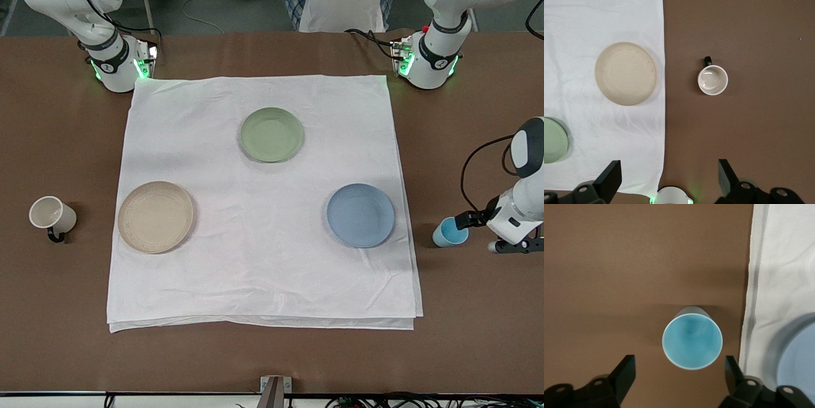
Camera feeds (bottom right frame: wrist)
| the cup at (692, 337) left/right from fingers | Right: 1.3 centimeters |
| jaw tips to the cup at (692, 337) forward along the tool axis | 13.9 centimeters |
